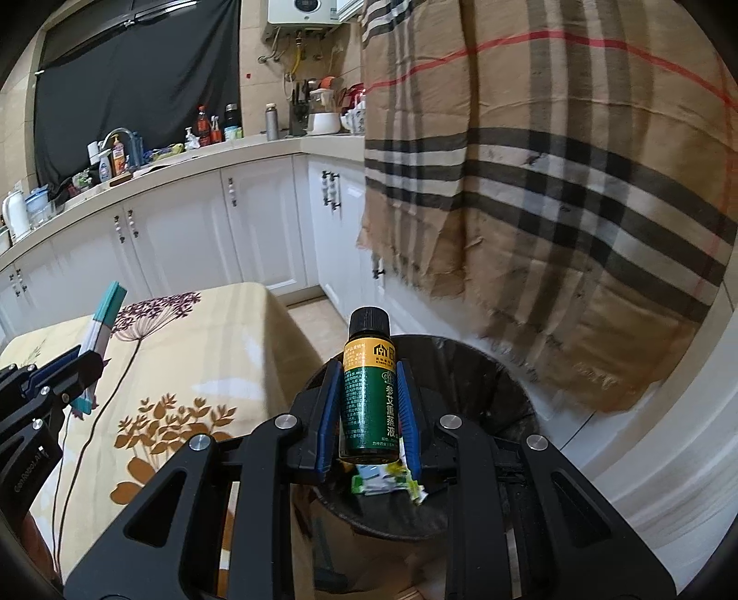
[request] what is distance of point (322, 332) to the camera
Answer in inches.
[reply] 46.7 in
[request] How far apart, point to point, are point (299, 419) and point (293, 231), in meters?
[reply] 1.186 m
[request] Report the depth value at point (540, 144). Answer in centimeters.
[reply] 19.8 cm
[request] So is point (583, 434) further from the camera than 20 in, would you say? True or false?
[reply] false
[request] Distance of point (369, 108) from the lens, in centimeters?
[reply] 45.2 cm
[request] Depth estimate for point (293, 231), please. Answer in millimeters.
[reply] 1177 mm
